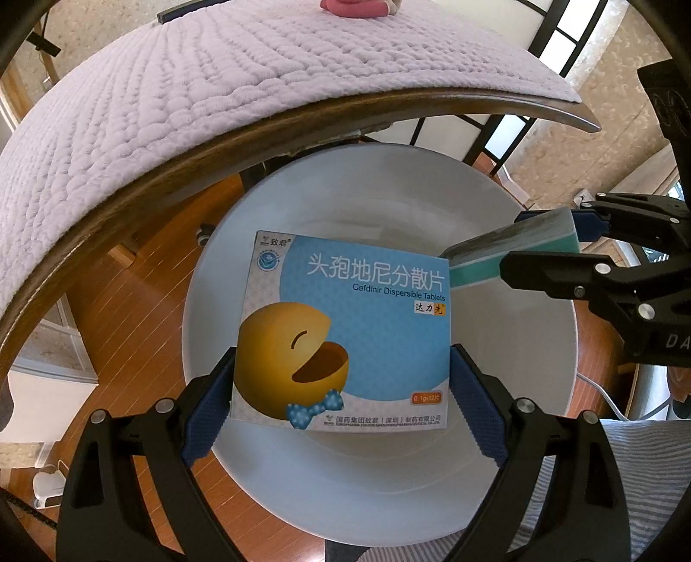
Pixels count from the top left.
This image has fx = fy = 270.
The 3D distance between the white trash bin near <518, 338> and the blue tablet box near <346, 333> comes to 18.4 cm.
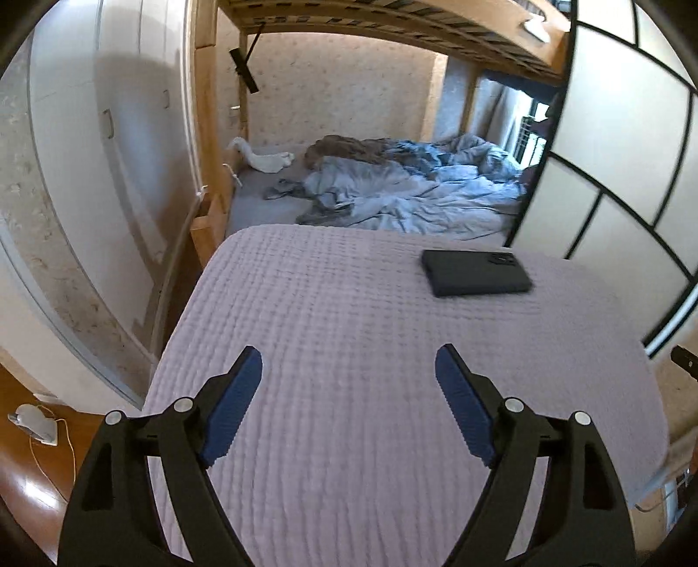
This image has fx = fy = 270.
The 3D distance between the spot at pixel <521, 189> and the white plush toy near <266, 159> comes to 154.6 cm.
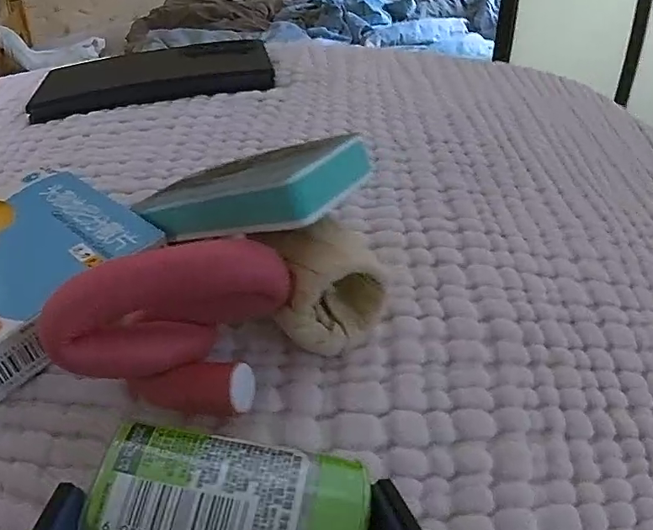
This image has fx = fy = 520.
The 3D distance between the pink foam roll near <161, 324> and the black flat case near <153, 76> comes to 21.7 cm.
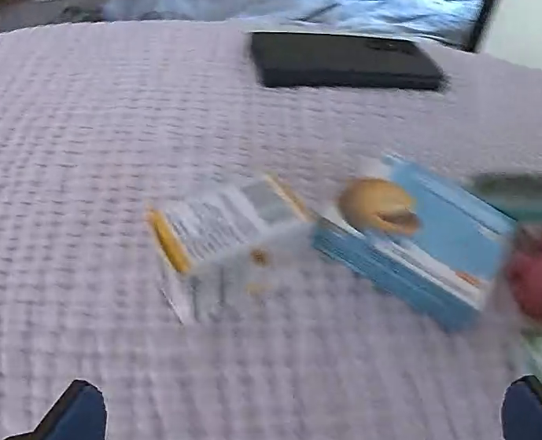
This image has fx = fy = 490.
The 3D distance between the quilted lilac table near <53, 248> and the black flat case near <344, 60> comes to 24.1 cm.
